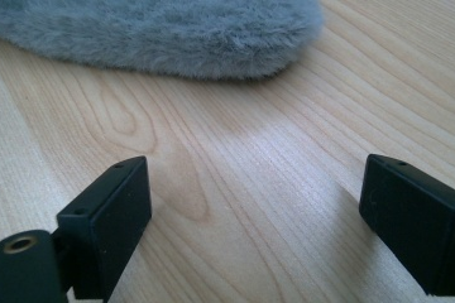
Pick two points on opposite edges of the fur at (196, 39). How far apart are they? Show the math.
True size ≈ 14.5 cm
Endpoints: (6, 39), (312, 39)
Size in pixels = 312 − 6 = 306 px
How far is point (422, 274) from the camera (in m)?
0.06
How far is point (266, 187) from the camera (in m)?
0.11
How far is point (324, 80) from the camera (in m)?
0.13
